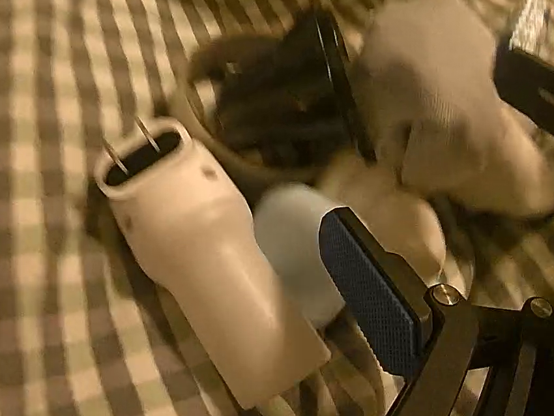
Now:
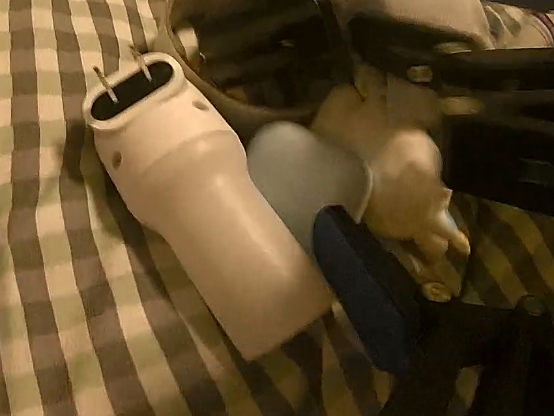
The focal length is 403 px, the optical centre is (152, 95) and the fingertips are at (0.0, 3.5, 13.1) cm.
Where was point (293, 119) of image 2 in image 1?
[301, 180]
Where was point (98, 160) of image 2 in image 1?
[112, 219]
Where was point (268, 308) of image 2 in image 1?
[266, 364]
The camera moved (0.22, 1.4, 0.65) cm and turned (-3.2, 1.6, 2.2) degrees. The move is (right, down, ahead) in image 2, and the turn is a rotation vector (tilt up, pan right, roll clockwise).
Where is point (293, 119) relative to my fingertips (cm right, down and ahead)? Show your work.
In image 1: (301, 180)
Lens distortion: too large to triangulate
Depth by eye ≈ 14.5 cm
Right of the camera ≈ 5.3 cm
Down from the camera ≈ 0.9 cm
From the fingertips = (right, down, depth) − fingertips = (5.3, 0.9, 14.5) − (0.0, 3.5, 13.1) = (5.3, -2.6, 1.4) cm
Between the fingers? no
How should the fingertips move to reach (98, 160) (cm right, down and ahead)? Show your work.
In image 1: (112, 219)
Lens distortion: too large to triangulate
Depth by eye ≈ 13.7 cm
Right of the camera = (x − centre x) × depth ÷ focal length = (98 − 152) × 13.7 ÷ 403 = -1.8 cm
Down from the camera = (y − centre y) × depth ÷ focal length = (160 − 95) × 13.7 ÷ 403 = 2.2 cm
From the fingertips = (right, down, depth) − fingertips = (-1.8, 2.2, 13.7) − (0.0, 3.5, 13.1) = (-1.8, -1.3, 0.6) cm
Between the fingers? maybe
